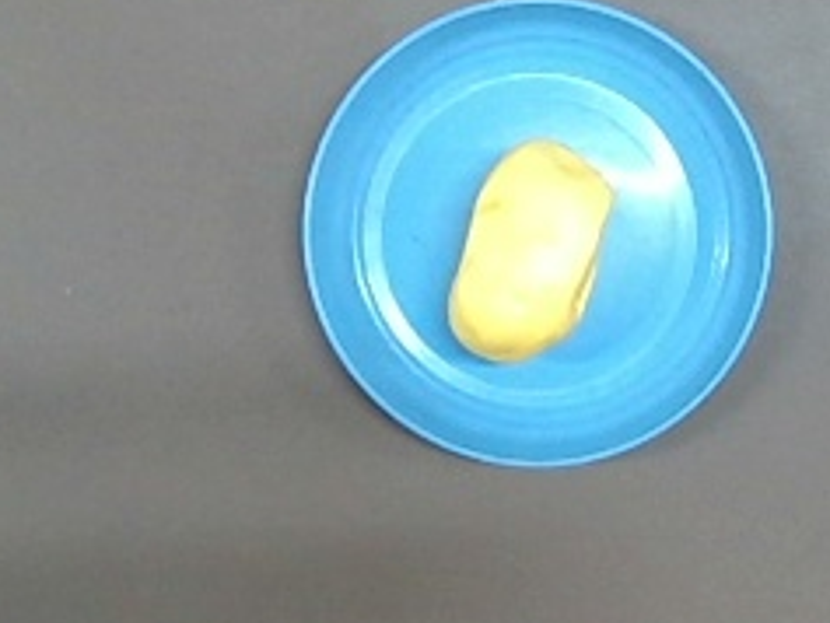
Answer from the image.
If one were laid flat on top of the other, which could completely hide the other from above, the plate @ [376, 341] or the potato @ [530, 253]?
the plate
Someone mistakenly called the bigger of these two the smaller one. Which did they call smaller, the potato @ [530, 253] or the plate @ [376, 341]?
the plate
